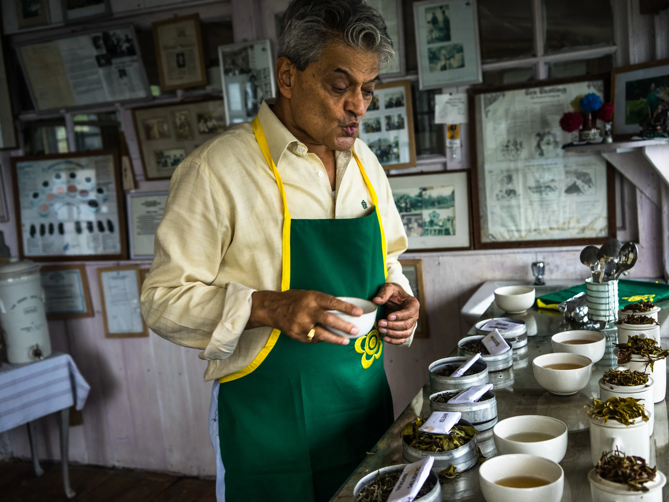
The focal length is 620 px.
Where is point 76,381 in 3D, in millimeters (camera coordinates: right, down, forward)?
(-1368, 694, 3258)

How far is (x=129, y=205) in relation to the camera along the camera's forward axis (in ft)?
10.9

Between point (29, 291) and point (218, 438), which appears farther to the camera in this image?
point (29, 291)

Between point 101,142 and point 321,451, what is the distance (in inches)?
94.8

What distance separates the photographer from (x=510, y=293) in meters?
2.13

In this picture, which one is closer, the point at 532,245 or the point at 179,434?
the point at 532,245

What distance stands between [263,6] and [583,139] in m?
1.61

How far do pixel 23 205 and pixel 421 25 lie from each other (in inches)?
94.5

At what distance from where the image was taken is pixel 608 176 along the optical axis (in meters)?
2.59

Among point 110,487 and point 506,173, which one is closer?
point 506,173

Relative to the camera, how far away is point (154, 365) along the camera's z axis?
343cm

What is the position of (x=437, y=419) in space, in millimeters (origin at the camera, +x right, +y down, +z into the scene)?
(190, 311, 1147)

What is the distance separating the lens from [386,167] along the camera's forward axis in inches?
114

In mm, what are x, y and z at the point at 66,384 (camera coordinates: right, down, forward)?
(-1407, 699, 3222)

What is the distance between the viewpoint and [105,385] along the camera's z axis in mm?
3544

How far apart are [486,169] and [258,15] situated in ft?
4.33

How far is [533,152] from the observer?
8.78 feet

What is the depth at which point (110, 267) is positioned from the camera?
3.40m

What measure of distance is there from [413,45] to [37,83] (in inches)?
80.6

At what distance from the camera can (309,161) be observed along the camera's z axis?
162 cm

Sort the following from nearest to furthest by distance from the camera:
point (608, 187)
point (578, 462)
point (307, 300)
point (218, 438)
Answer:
1. point (578, 462)
2. point (307, 300)
3. point (218, 438)
4. point (608, 187)

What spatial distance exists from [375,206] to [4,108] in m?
2.57

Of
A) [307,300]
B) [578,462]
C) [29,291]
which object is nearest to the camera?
[578,462]
